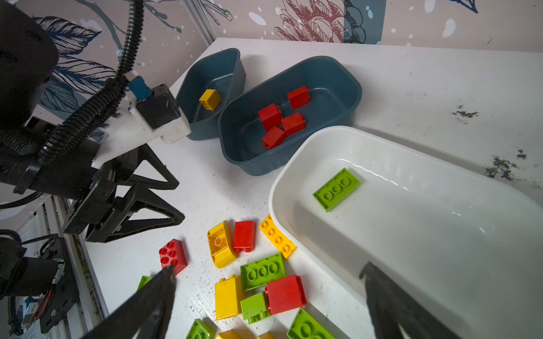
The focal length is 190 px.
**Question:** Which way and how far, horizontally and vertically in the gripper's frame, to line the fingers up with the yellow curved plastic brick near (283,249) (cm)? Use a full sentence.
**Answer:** In the tool frame, pointing the fingers straight at the yellow curved plastic brick near (283,249) calls for a shift of 2 cm to the right and 13 cm down.

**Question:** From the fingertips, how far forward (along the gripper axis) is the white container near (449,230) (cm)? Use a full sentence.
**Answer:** Along the gripper's pointing direction, the white container near (449,230) lies ahead of the fingertips by 10 cm.

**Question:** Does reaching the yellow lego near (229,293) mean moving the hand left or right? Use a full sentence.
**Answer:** The yellow lego near (229,293) lies to the gripper's left.

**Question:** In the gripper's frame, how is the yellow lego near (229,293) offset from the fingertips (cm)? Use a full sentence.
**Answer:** In the end effector's own frame, reaching the yellow lego near (229,293) takes a move of 5 cm to the left, 16 cm down and 9 cm forward.

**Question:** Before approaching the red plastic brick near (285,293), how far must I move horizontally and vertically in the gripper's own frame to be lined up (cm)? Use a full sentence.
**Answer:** To center the red plastic brick near (285,293) on the tool axis, the gripper moves 2 cm to the right and 14 cm down.

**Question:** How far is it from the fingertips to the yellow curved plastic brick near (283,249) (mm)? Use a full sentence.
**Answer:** Measured from the fingertips, the yellow curved plastic brick near (283,249) is 188 mm away.

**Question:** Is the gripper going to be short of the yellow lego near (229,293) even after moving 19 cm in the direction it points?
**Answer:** no

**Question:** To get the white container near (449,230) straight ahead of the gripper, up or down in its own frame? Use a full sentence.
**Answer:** In gripper coordinates, pointing straight at the white container near (449,230) requires the gripper to move down.

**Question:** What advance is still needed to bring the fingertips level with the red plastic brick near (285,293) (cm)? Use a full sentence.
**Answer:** Along the tool axis, the red plastic brick near (285,293) sits beyond the tool tip by 8 cm.

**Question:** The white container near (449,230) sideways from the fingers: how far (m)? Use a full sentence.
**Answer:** Measured left/right from the fingertips, the white container near (449,230) sits 0.21 m to the right.

